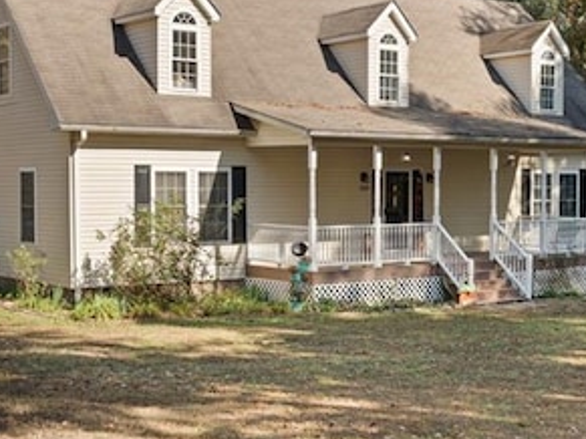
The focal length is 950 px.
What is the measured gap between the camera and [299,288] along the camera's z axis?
59.4 feet

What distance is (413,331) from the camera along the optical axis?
51.5 ft

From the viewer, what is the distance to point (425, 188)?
23164 mm

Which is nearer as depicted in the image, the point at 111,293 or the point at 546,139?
the point at 111,293

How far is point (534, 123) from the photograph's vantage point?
916 inches

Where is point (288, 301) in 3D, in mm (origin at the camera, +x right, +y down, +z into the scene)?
(-79, 1552, 18318)

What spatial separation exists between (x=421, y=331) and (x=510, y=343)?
1754 millimetres

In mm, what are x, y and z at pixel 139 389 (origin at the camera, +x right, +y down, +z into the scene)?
(-1682, 1862, 10560)

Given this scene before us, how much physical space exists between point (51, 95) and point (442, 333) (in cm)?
814

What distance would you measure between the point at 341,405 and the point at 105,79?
1050 cm

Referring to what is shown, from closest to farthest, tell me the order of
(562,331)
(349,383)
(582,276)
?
1. (349,383)
2. (562,331)
3. (582,276)

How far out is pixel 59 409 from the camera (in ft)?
31.2

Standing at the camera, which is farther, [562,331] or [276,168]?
[276,168]

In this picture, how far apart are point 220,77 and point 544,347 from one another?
30.1 ft

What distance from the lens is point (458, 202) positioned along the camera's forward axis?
76.8 ft

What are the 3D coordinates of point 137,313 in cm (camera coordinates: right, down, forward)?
(-278, 167, 1711)

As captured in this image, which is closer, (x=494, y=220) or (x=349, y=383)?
(x=349, y=383)

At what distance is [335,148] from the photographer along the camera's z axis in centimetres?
2087

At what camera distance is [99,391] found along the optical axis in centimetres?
1042

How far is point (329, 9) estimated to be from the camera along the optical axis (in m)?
23.6

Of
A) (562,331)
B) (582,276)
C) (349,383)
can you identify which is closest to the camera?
(349,383)

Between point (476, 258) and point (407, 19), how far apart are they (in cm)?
645

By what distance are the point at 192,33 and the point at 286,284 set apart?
17.9 ft
